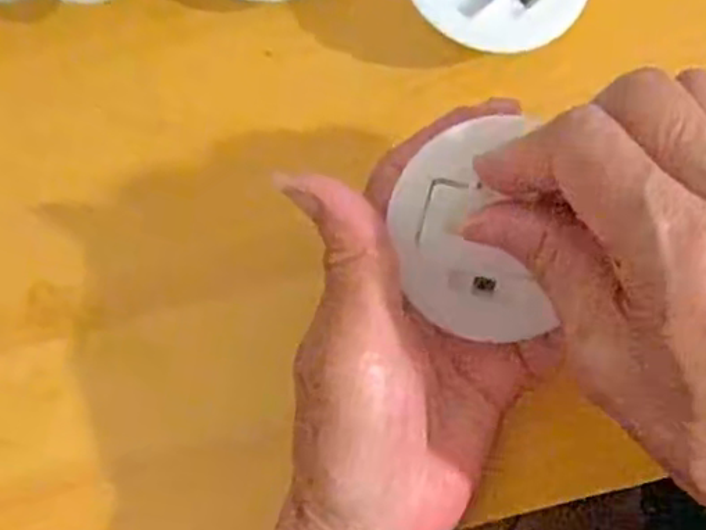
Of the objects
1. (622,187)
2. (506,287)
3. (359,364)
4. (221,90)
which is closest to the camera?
(622,187)

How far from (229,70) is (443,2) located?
0.088 m

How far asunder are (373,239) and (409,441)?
60 millimetres

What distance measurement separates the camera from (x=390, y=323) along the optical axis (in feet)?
0.807

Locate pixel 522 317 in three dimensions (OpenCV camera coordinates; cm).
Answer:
(5.3, 1.6, 26.8)

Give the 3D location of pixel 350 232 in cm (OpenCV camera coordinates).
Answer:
(0.0, -0.9, 24.6)

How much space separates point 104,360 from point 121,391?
0.013m

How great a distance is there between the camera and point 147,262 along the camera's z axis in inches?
13.19

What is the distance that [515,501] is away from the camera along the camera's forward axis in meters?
0.287

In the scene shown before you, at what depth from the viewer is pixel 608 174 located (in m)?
0.197

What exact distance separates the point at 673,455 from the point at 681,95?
9.0cm

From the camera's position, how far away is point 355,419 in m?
0.242

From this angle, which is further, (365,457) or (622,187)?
(365,457)

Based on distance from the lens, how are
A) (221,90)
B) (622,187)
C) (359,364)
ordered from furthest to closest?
1. (221,90)
2. (359,364)
3. (622,187)

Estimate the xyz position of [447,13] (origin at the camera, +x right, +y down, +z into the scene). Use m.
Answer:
(0.032, -0.084, 0.296)

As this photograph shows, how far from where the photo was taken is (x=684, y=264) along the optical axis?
183 mm

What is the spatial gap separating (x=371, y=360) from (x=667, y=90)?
4.17 inches

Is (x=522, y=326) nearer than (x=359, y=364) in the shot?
No

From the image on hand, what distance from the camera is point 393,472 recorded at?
24.9 cm

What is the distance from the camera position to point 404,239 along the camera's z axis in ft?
0.845

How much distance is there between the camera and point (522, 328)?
26.9 centimetres

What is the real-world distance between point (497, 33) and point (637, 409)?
0.482ft

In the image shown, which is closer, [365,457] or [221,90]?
[365,457]
